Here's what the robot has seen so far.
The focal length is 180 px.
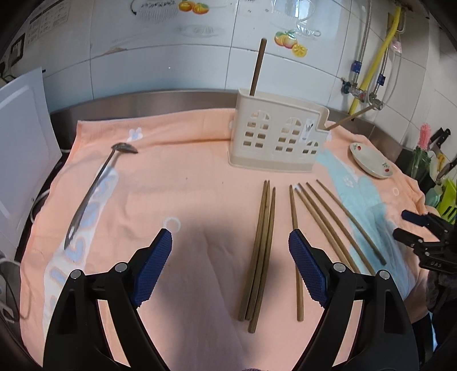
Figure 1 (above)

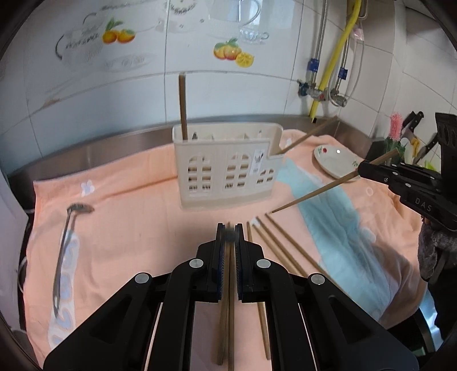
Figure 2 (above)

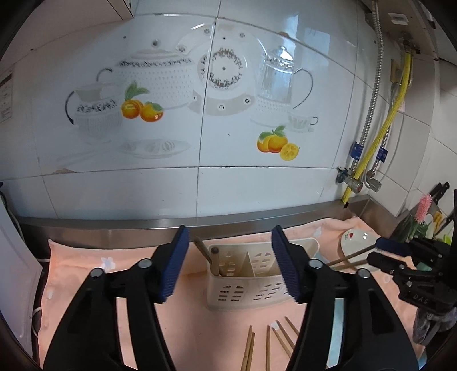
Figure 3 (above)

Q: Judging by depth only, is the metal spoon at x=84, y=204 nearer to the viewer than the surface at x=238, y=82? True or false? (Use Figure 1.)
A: true
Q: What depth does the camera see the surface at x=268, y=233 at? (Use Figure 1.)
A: 24.2 centimeters
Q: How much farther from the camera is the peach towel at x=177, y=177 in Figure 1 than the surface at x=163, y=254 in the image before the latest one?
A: 5.2 centimeters
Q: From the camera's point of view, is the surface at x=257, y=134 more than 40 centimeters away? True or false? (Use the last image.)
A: false
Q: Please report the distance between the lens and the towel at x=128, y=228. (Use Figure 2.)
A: 26.9 centimeters
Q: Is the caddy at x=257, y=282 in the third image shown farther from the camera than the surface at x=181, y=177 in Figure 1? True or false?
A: false
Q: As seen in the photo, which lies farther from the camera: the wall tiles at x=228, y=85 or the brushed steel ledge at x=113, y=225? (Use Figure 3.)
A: the brushed steel ledge
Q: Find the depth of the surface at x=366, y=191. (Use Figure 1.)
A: 35.7 centimeters
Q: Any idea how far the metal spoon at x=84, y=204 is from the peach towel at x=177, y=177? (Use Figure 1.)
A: 17.3 centimeters
